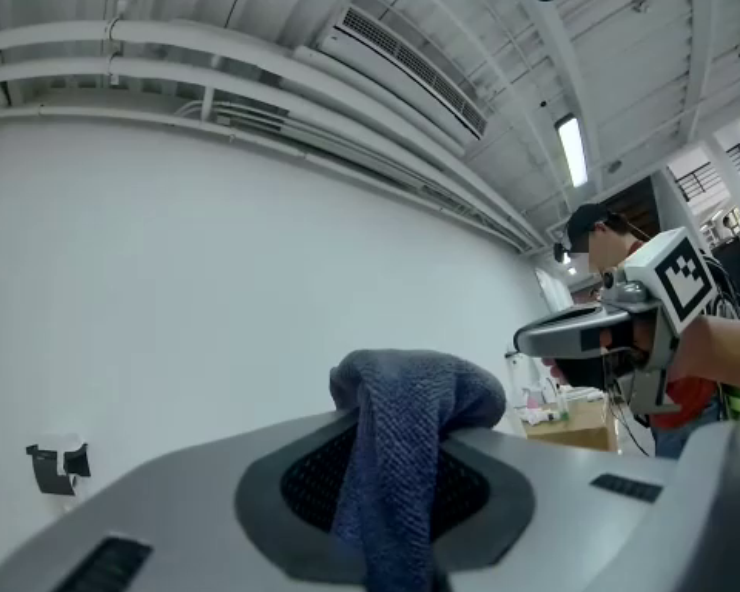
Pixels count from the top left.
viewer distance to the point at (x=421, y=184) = 1.91 meters
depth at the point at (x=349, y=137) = 1.33 meters
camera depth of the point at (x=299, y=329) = 0.96 meters
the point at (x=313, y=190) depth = 1.33 meters
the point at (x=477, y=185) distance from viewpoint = 1.90 meters
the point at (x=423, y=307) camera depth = 1.52 meters
